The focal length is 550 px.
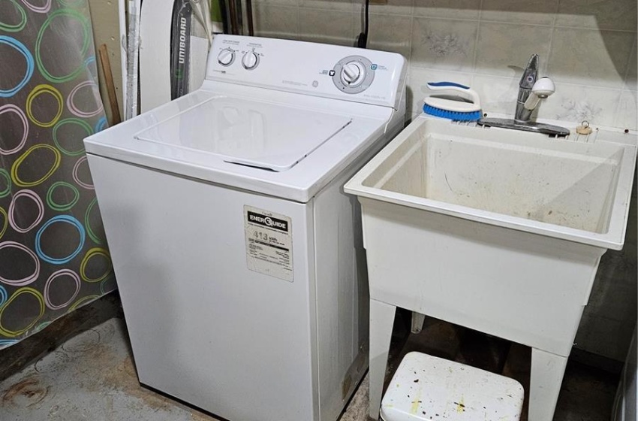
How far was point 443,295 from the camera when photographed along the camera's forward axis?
127 cm

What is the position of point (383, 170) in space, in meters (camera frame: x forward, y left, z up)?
(1.31, -0.15, 0.10)

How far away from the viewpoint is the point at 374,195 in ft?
3.81

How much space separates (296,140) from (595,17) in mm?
805

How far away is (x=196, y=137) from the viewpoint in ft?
4.39

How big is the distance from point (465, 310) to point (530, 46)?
0.73 m

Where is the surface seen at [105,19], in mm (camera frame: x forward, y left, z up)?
(1738, 681, 609)

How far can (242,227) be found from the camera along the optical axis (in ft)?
4.00

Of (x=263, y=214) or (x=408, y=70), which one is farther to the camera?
(x=408, y=70)

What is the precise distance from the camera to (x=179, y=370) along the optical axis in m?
1.61

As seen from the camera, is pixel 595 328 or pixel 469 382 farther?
pixel 595 328

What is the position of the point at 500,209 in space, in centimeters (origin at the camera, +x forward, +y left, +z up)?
(153, -51, 0)

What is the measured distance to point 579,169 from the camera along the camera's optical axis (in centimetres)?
138

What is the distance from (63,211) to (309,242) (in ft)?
3.23

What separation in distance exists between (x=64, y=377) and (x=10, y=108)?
88 centimetres

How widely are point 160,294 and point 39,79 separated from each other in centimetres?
72

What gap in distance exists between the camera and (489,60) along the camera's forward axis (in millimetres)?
1509

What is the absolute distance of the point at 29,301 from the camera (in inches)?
66.2

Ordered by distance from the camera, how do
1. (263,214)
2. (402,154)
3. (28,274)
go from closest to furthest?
1. (263,214)
2. (402,154)
3. (28,274)

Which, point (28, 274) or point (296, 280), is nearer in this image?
point (296, 280)

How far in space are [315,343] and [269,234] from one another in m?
0.32

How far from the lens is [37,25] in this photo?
1553 mm

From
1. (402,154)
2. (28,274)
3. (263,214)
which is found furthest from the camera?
(28,274)
